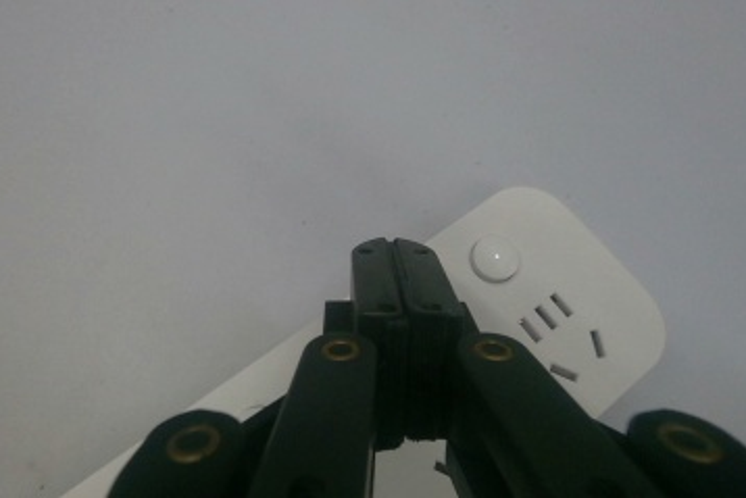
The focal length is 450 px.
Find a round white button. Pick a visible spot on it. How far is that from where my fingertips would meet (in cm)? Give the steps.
Where the fingertips would meet: at (376, 282), depth ≈ 11.2 cm
Round white button: at (492, 253), depth ≈ 13.1 cm
Ahead = object depth - fingertip depth = 13.1 - 11.2 = 1.9 cm
Right of the fingertips ≈ 3.5 cm
Down from the fingertips ≈ -0.7 cm
Distance = √(ahead² + right² + down²) = √(1.9² + 3.5² + (-0.7)²) = 4.0 cm
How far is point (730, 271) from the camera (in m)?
0.17
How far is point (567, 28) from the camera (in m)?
0.21
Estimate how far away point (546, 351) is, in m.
0.12
